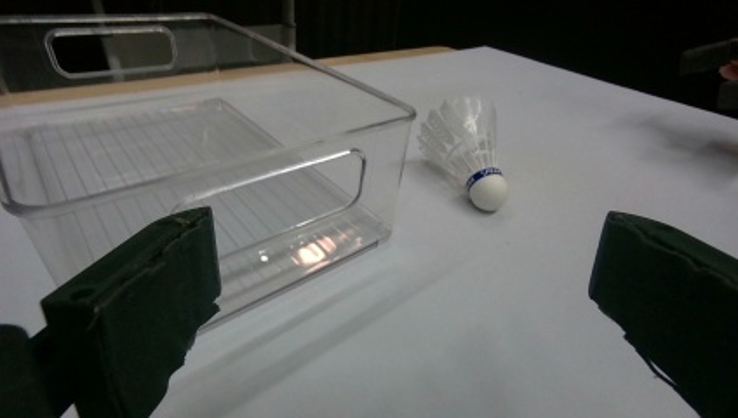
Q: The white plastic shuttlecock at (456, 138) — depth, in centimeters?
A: 27.0
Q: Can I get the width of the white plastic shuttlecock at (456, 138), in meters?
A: 0.049
